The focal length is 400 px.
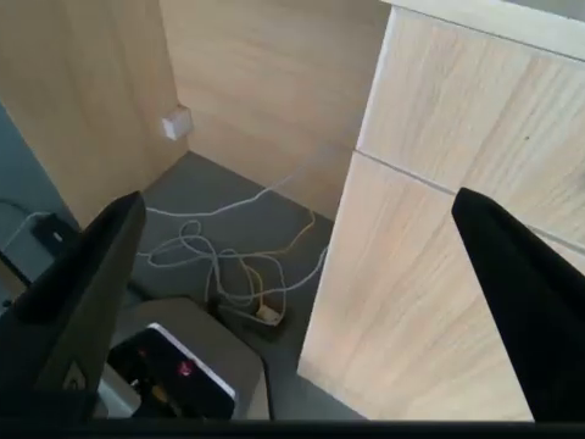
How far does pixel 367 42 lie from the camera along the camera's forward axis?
864 mm

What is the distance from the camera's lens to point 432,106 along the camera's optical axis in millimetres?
295

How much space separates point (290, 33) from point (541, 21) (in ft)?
2.67

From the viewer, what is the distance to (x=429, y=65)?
0.27 meters

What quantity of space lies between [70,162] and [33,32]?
365mm

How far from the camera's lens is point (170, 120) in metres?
1.36

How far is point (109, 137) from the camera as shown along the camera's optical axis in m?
1.18

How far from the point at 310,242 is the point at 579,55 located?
1.13 meters

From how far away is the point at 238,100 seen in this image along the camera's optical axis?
1219mm

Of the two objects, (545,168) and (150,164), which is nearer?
(545,168)

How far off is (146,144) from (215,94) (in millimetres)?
306

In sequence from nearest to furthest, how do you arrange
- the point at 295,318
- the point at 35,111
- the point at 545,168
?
the point at 545,168 → the point at 35,111 → the point at 295,318

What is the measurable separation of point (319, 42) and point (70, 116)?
674 mm

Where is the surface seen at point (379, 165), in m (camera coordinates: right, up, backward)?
(0.078, 0.049, -0.365)

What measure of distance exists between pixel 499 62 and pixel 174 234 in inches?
48.64

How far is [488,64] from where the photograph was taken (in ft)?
0.83

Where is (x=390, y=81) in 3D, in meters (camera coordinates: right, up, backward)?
(0.072, 0.102, -0.298)

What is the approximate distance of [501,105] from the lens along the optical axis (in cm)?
26.8

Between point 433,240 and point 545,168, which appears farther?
point 433,240

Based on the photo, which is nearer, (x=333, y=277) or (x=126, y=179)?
(x=333, y=277)

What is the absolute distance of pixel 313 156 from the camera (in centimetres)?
121.4

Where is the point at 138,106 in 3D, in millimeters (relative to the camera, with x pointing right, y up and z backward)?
(-488, 355, -1228)

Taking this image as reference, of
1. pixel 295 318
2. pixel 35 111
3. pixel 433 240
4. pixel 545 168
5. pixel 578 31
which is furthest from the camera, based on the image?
pixel 295 318
